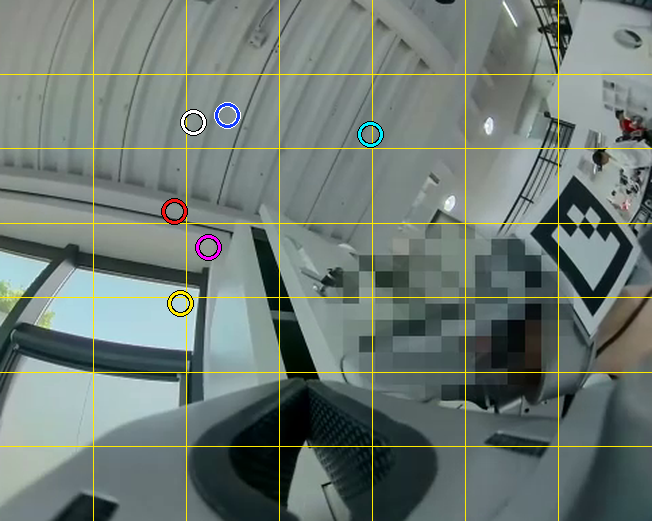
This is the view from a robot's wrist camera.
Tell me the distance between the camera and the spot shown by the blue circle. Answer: 104.1 cm
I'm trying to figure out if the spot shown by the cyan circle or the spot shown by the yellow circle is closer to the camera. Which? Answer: the spot shown by the yellow circle
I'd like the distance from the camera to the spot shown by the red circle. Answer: 103.0 cm
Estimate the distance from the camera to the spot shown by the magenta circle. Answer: 114.3 cm
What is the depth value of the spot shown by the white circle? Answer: 97.3 cm
